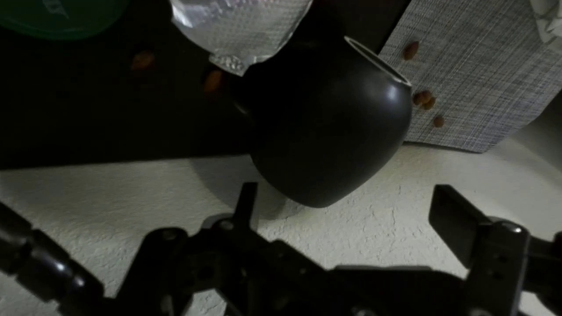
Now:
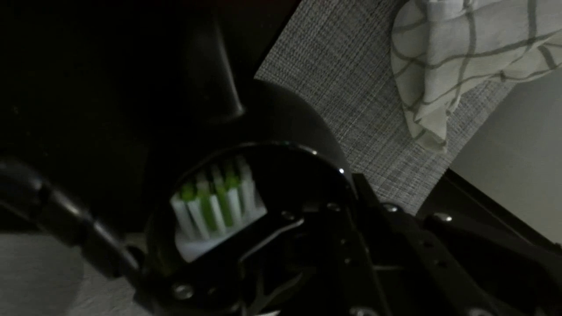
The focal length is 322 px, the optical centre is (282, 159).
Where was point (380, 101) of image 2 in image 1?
[509, 16]
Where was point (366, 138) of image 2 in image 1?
[492, 52]
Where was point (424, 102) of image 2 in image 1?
[557, 16]
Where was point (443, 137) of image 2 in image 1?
out of view
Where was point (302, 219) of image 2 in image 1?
on the gripper
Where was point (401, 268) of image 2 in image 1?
on the gripper
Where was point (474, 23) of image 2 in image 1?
out of view
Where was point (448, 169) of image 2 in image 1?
out of view
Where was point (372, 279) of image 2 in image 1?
on the gripper
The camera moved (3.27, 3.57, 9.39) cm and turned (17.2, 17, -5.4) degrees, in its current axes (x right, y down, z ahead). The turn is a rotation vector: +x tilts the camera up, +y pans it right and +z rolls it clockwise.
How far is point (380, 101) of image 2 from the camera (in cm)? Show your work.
Match in image 1: (509, 16)
Lens distortion: small
Without the rotation = (509, 16) rotated by (-17.2, -17, 5.4) degrees = (383, 146)
Parallax in y = 146 − 101 = 45 px
Pixels from centre = 146 − 159 = -13 px
Depth = (focal length × move down − pixels from centre × move ahead) ÷ parallax = (322 × 3.57 − (-13) × 9.39) ÷ 45 = (1149.54 − (-122.07)) ÷ 45 = 1271.61 ÷ 45 = 28.3 cm
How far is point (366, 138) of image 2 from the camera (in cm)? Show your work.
Match in image 1: (492, 52)
Lens distortion: small
Without the rotation = (492, 52) rotated by (-17.2, -17, 5.4) degrees = (373, 172)
Parallax in y = 172 − 138 = 34 px
Pixels from centre = 172 − 159 = 13 px
Depth = (focal length × move down − pixels from centre × move ahead) ÷ parallax = (322 × 3.57 − 13 × 9.39) ÷ 34 = (1149.54 − 122.07) ÷ 34 = 1027.47 ÷ 34 = 30.2 cm
